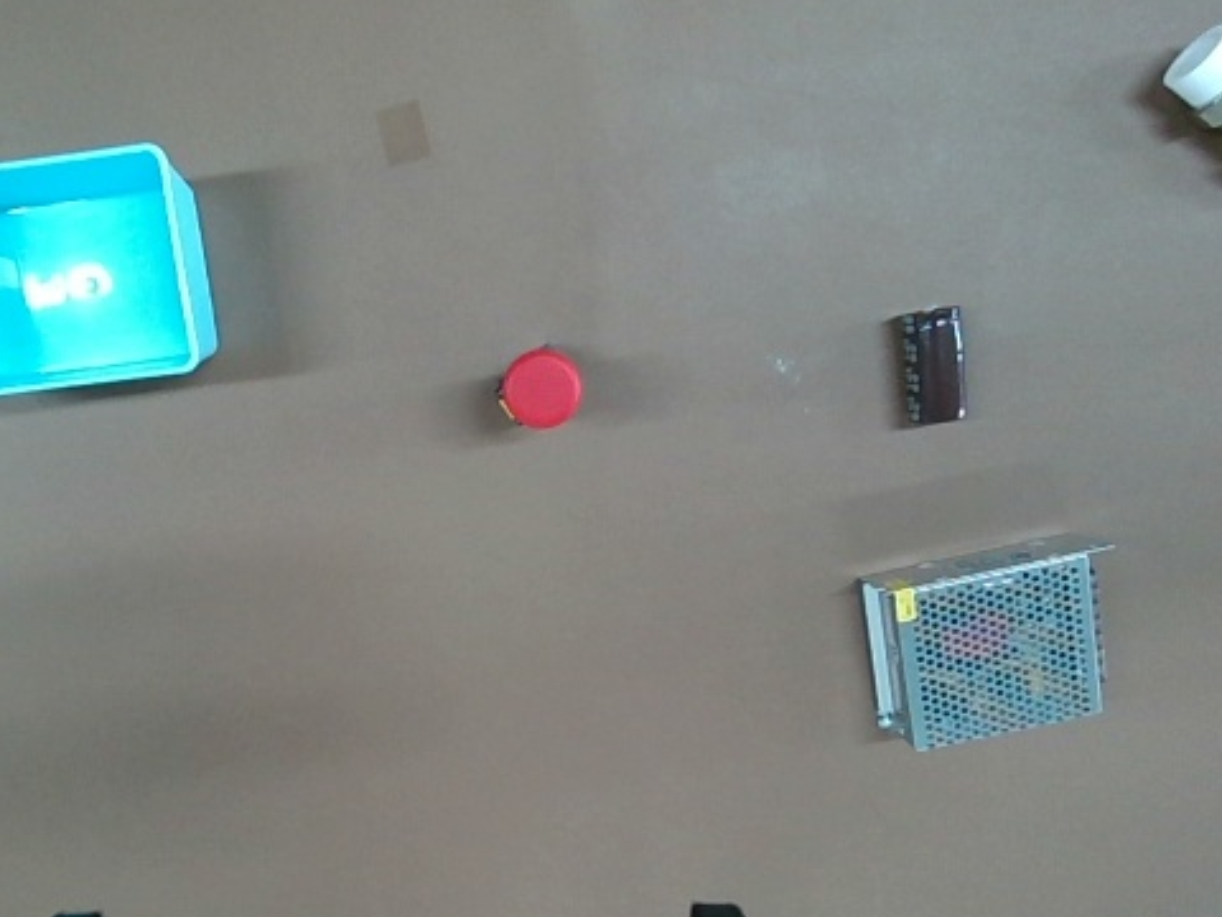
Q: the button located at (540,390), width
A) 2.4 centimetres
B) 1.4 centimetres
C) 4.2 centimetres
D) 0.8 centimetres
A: C
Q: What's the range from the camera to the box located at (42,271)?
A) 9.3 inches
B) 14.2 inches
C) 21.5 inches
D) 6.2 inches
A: C
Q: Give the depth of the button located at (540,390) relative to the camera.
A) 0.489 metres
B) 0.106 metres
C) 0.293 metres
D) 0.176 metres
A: A
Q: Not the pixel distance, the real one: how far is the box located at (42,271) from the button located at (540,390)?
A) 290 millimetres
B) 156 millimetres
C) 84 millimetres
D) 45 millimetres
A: A
